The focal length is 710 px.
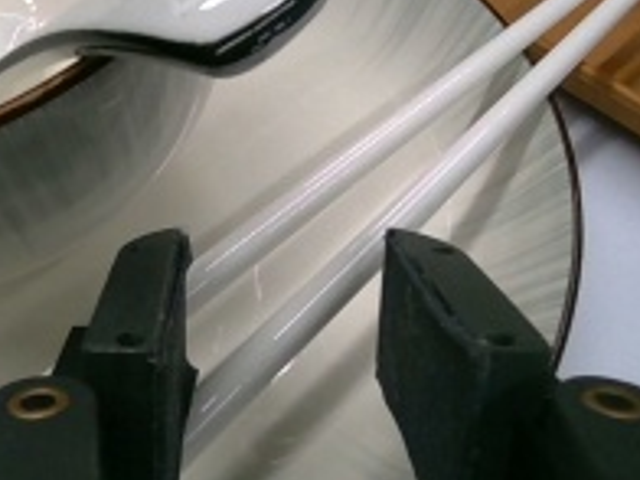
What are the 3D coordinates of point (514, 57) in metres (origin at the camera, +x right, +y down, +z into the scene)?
(0.038, -0.036, 0.149)

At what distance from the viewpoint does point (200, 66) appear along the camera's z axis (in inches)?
2.53

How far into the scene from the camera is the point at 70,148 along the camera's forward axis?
0.296 feet

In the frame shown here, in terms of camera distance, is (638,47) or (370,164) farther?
(638,47)

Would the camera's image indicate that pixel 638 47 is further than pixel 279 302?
Yes

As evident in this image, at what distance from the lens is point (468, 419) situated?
0.241 ft

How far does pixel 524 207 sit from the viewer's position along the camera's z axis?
13.3cm

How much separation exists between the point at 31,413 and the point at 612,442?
52 mm

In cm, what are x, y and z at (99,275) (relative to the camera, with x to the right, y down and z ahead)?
(-4.6, 0.8, 14.4)

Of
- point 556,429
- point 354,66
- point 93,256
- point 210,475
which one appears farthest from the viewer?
point 354,66

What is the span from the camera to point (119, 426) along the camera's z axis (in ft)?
0.228

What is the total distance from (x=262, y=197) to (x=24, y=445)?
0.100m

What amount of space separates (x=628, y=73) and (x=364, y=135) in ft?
0.220

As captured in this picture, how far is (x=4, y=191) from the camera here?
0.289 feet

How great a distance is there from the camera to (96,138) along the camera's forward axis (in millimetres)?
93

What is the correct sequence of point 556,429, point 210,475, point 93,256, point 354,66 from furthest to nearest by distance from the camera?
1. point 354,66
2. point 93,256
3. point 210,475
4. point 556,429

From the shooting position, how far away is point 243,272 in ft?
0.471

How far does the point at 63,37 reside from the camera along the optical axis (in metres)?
0.079

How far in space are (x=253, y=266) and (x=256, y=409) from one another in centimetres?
3.1

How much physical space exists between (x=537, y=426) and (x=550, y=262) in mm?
54

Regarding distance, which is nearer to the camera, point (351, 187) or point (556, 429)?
point (556, 429)

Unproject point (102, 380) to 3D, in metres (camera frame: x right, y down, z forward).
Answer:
(-0.022, 0.014, 0.069)
